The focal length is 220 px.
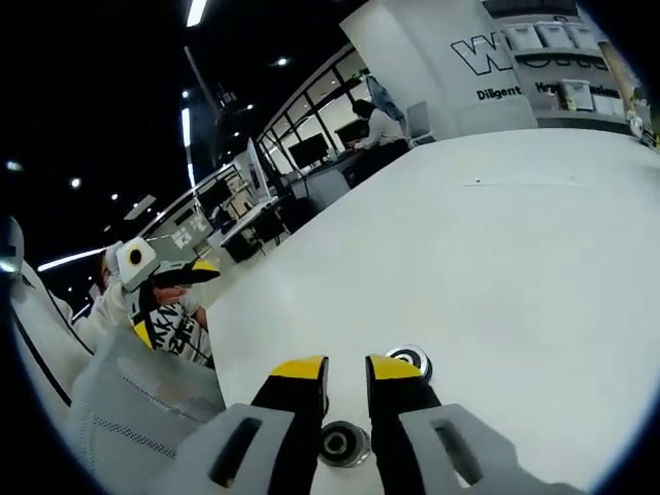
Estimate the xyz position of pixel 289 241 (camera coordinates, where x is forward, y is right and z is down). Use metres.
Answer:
(0.632, -0.154, -0.033)

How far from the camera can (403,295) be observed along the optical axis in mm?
243

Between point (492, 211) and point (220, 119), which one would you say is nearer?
point (492, 211)

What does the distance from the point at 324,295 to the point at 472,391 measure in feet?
0.793

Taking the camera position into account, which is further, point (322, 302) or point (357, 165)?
point (357, 165)

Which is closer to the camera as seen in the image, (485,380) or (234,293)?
(485,380)

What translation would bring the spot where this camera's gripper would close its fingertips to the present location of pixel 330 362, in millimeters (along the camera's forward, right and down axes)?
(86, -15, 54)

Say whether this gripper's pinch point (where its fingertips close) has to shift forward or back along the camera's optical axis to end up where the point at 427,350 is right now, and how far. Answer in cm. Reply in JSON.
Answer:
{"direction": "forward", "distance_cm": 4.5}

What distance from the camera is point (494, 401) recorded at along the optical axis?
0.099 metres

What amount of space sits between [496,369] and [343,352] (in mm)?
153

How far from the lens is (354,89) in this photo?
2963mm

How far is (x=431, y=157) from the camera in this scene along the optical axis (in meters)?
0.701

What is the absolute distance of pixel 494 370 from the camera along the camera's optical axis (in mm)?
119

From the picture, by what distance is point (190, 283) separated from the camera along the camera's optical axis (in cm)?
27.8

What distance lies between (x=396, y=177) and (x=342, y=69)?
3.592 meters

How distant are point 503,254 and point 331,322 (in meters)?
0.228

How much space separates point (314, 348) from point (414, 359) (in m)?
0.130

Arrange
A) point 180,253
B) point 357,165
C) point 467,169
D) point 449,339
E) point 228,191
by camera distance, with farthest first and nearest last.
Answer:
point 180,253, point 228,191, point 357,165, point 467,169, point 449,339

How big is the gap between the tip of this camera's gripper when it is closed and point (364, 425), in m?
0.080

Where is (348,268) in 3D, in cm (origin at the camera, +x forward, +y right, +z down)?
(35.2, 1.1, 2.5)

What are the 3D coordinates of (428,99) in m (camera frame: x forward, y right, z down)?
(1.766, 0.929, -1.638)

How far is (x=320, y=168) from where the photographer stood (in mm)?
2344

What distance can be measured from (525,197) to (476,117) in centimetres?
93.6

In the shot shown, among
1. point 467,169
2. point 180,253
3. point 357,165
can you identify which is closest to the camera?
point 467,169

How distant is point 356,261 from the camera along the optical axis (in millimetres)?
356

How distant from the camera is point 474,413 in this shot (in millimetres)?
102

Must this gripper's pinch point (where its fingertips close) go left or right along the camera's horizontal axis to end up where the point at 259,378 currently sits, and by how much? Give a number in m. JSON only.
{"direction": "left", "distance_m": 0.108}
